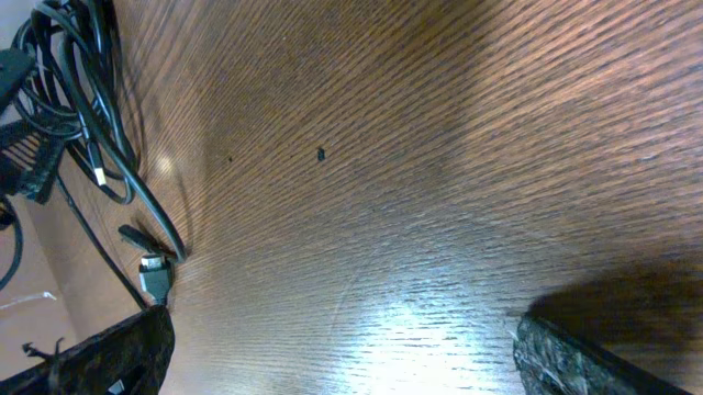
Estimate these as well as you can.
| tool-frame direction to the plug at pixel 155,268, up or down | down |
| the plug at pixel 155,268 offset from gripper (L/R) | left by 149 millimetres |
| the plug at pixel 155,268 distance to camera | 271 millimetres |
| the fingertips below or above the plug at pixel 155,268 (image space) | below |
